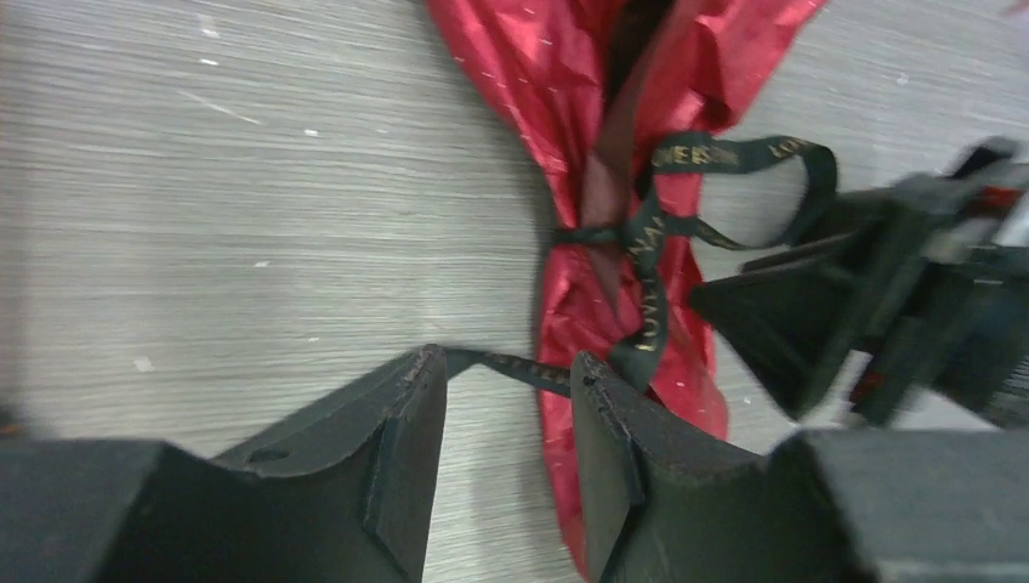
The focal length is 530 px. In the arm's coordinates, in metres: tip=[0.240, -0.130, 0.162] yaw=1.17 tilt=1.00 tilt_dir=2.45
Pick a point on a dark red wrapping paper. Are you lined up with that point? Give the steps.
Dark red wrapping paper: pixel (527, 45)
Spot straight below the gripper: (398, 344)
Gap right in the image ≈ 0.048 m
Gap up in the image ≈ 0.148 m
Image right, in the arm's axes = (cos(yaw), sin(yaw)) = (cos(1.17), sin(1.17)) = (0.390, 0.921)
Image up, in the arm's axes = (-sin(yaw), cos(yaw)) = (-0.921, 0.390)
Move = gap right × image right + gap up × image up = 0.048 × (0.390, 0.921) + 0.148 × (-0.921, 0.390) = (-0.118, 0.102) m
Target = tip + move = (0.240, -0.130) + (-0.118, 0.102) = (0.122, -0.028) m
Distance to move = √((-0.118)² + 0.102²) = 0.156 m
Lined up (within 0.02 m)? 0.156 ≥ 0.02, so no
